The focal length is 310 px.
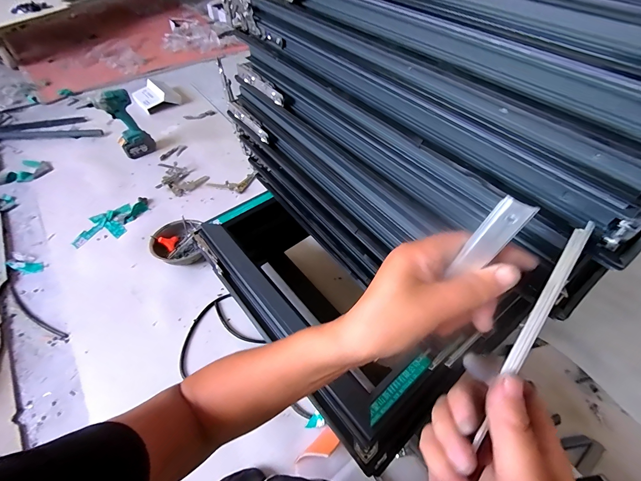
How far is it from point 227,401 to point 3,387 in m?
0.843

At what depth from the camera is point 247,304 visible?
0.670 meters

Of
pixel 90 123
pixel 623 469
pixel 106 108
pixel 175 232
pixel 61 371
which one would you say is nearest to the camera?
pixel 623 469

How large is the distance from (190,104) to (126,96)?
42.4 cm

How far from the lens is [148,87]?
1.594 metres

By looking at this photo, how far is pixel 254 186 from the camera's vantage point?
47.96 inches

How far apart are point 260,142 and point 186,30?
220.1cm

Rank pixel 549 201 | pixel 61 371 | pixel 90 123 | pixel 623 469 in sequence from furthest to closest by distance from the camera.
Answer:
pixel 90 123, pixel 61 371, pixel 623 469, pixel 549 201

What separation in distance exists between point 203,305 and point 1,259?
0.678 meters

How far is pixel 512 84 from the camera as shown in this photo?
9.81 inches

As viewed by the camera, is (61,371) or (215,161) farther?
(215,161)

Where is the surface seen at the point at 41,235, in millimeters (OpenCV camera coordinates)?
(-993, -18, 1098)

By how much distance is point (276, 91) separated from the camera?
1.568 feet

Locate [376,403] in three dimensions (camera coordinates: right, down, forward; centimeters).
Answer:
(8.4, 24.2, 45.9)

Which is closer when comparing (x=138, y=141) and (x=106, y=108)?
(x=106, y=108)

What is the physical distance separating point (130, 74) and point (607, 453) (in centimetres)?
257.5

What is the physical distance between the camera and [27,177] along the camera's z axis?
4.096ft

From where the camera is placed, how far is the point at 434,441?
19.9 centimetres

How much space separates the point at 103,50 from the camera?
6.731 ft

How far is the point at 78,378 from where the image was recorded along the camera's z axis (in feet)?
2.547

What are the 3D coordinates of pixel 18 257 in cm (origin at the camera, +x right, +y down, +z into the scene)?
(-96.8, 5.6, 98.9)

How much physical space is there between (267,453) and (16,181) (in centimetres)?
140.3

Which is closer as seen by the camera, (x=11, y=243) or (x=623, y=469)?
(x=623, y=469)
